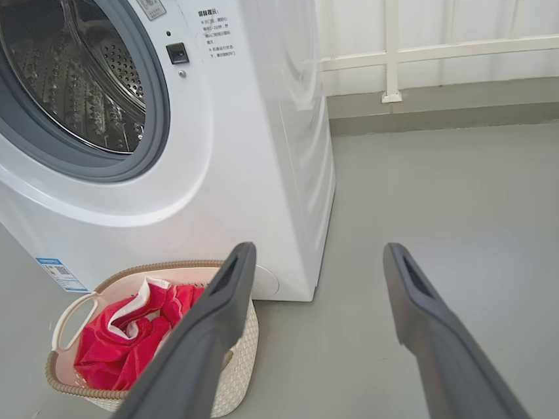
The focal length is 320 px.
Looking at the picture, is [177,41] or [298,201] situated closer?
[177,41]

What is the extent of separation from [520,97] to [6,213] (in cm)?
153.1

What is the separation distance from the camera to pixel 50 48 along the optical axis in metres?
0.780

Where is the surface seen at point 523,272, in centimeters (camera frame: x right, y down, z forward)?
(50.4, 13.0, 60.9)

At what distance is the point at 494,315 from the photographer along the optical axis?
55.1 centimetres

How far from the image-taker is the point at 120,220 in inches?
24.23

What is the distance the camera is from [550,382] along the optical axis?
0.440 m

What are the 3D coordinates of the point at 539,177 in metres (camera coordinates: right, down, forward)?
(0.732, -0.094, 0.838)

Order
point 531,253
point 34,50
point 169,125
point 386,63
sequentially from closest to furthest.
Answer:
point 169,125
point 531,253
point 34,50
point 386,63

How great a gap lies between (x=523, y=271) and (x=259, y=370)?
569 mm

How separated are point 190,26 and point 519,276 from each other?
0.718 meters

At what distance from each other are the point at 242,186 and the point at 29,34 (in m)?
0.620

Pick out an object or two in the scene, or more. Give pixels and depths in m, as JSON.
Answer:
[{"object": "white railing", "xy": [513, 44], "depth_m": 1.104}]

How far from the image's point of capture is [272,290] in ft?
2.083

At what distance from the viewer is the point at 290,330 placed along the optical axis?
2.053 ft

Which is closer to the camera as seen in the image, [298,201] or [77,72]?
[298,201]

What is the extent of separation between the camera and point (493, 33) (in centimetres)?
113.9

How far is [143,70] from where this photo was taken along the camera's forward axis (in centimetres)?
43.7
